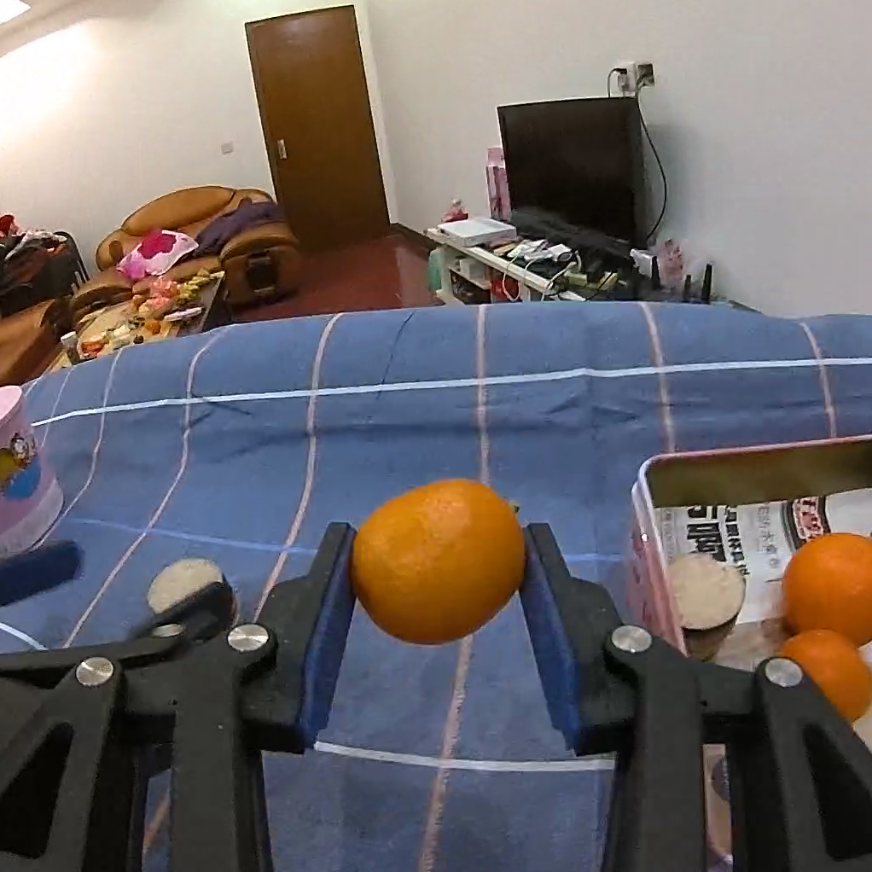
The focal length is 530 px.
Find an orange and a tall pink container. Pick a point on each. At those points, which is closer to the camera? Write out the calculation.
Orange: pixel (439, 553), depth: about 10.1 cm
Tall pink container: pixel (8, 499), depth: about 23.6 cm
Comparison: 10.1 < 23.6
Answer: orange
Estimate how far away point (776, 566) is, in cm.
17.6
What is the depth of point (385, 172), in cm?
411.2
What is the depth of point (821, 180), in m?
0.85
